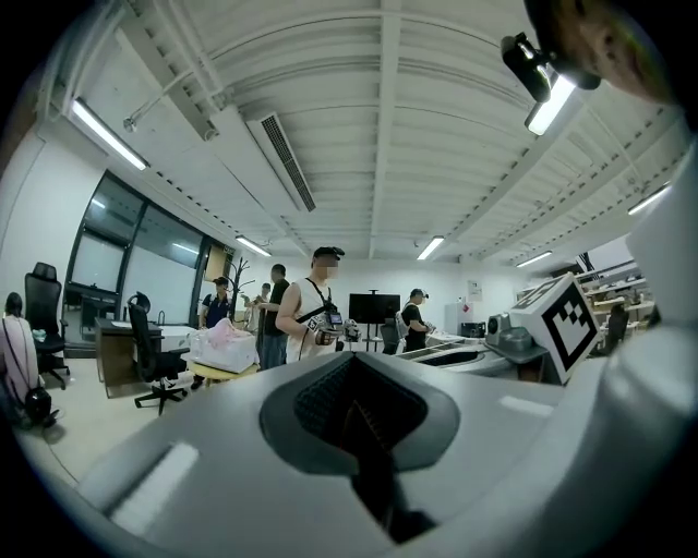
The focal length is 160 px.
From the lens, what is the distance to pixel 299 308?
1.010 meters

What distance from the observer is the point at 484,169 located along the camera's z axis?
1.815m

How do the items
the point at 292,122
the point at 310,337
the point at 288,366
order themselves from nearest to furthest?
the point at 288,366, the point at 310,337, the point at 292,122

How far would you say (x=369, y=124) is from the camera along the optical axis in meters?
1.552

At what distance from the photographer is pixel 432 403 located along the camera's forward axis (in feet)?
0.157

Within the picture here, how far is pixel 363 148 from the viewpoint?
1.863 meters

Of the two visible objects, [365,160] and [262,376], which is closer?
[262,376]

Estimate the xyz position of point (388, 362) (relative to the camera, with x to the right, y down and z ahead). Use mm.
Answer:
(21, 54, 85)

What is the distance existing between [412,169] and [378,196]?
2.208ft

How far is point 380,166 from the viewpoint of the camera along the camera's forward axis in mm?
1961

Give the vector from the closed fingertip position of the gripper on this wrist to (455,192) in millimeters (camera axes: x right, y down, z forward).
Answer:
(1734, -1323, 2245)

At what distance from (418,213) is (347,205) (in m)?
1.362

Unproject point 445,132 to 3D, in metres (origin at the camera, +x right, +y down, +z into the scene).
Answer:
(1.132, -1.632, 1.483)

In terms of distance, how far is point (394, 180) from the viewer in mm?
2324

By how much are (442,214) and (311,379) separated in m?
3.531

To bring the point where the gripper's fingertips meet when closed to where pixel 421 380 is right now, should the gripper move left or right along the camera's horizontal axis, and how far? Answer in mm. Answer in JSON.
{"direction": "right", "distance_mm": 24}

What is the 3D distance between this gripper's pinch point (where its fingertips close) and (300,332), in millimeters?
935

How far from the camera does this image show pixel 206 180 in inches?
78.36

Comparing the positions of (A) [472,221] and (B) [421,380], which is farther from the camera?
(A) [472,221]

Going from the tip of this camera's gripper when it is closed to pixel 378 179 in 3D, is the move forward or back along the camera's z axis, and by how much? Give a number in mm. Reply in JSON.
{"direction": "forward", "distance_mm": 2069}

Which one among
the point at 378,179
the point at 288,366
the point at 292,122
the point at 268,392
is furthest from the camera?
the point at 378,179

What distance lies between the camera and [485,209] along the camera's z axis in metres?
2.391

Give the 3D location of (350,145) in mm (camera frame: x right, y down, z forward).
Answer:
(-7, -1575, 1833)

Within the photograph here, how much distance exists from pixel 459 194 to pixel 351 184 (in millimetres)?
1842

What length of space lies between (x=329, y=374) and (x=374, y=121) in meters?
2.259

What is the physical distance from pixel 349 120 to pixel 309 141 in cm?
58.5
